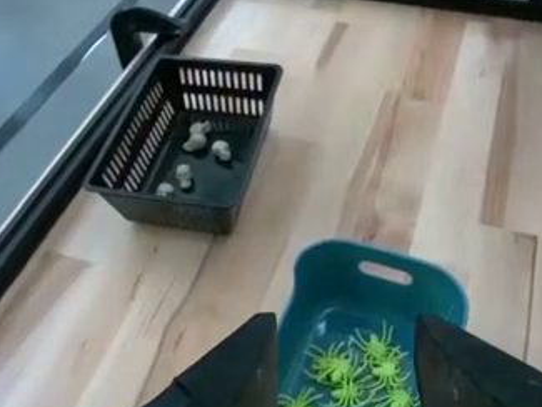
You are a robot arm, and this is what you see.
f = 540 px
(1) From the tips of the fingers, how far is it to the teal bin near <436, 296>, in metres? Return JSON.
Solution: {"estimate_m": 0.226}
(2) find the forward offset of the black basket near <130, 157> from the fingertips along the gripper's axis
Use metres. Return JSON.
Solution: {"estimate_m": 0.323}
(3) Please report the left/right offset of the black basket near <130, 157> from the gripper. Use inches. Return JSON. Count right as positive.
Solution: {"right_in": -5.6}
